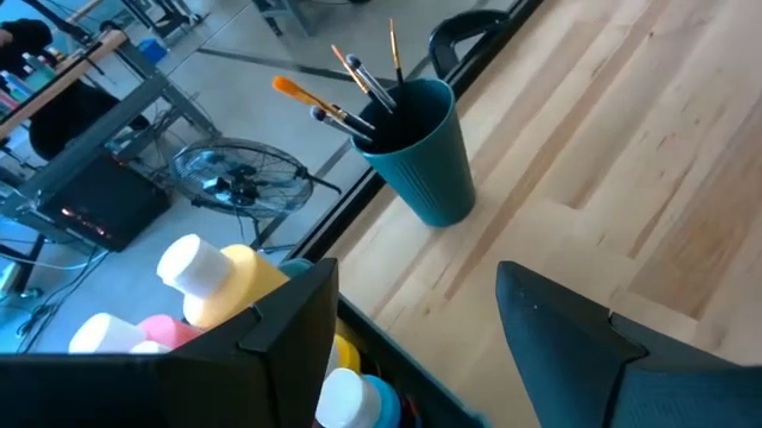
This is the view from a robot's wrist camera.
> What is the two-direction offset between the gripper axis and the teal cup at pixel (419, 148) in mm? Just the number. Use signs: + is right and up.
13, 11
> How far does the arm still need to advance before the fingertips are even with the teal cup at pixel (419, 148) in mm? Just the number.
159
